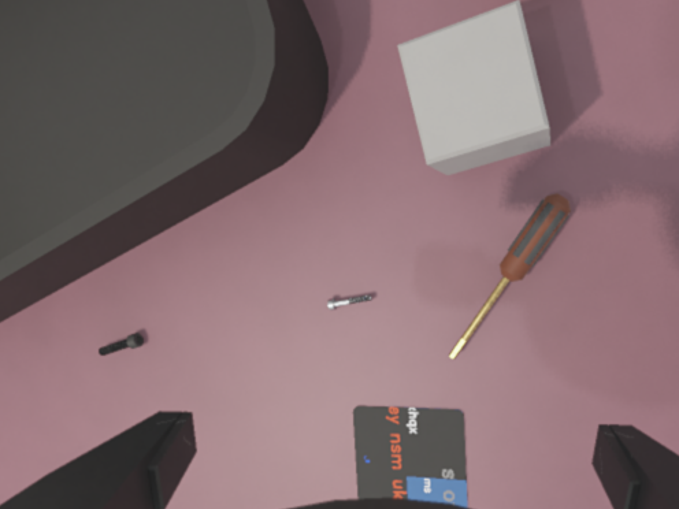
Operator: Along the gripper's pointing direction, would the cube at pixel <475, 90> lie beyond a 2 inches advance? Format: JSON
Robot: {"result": true}
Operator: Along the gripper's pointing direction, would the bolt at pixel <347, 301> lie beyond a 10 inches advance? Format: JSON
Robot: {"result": false}
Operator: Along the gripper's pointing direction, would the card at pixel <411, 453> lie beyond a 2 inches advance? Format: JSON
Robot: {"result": true}
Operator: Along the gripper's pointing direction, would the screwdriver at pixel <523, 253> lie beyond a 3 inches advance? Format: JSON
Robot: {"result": true}
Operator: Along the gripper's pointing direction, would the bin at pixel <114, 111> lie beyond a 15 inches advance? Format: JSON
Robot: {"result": false}
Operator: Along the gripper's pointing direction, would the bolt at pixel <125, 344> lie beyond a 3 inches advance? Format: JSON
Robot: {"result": true}
